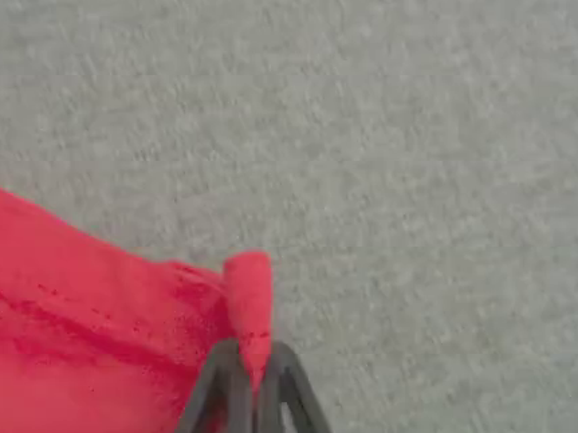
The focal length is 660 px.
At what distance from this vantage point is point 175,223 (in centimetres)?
12.2

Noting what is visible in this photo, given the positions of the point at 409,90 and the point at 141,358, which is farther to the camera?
the point at 409,90

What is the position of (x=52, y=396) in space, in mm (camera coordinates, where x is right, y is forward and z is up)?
(-41, 109, -31)

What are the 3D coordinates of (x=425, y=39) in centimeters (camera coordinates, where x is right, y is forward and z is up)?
(2.6, 13.8, 3.4)

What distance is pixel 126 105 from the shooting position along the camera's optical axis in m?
0.13

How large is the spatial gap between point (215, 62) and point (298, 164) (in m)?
0.03

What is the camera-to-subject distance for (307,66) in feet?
0.44

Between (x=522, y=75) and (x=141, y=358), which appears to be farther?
(x=522, y=75)

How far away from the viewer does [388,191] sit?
12.7 centimetres

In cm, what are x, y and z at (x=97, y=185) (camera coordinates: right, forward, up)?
(-3.6, 12.3, 0.6)

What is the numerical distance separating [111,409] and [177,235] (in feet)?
0.11

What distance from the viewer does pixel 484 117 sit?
0.13m

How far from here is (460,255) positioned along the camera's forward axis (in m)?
0.12

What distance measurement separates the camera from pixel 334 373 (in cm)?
11.6

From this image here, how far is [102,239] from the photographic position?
0.12 metres

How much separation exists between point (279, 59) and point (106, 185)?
0.04m

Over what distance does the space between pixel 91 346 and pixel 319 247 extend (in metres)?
0.04

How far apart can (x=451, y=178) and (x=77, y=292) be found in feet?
0.24

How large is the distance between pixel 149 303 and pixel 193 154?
30 mm

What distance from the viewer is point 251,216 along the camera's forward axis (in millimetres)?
123
